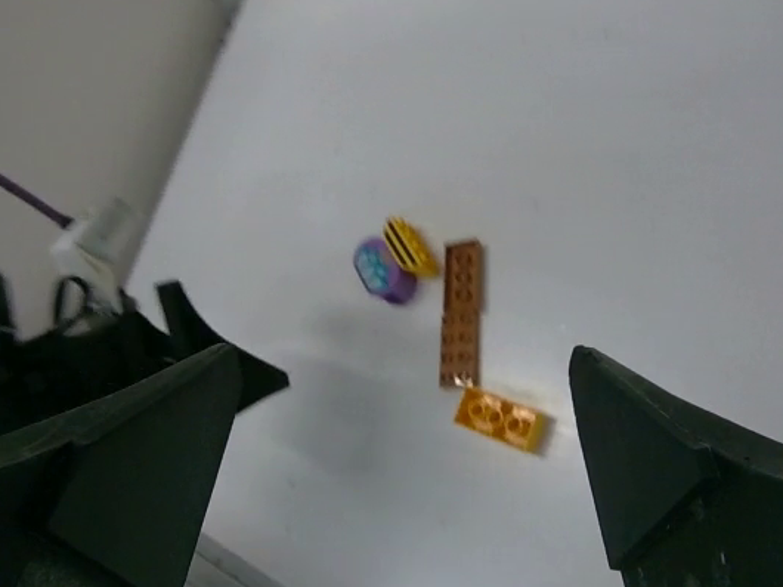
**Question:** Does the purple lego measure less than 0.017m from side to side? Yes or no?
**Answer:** No

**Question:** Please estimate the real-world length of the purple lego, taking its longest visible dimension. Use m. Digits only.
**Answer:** 0.069

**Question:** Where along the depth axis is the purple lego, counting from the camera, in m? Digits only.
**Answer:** 0.514

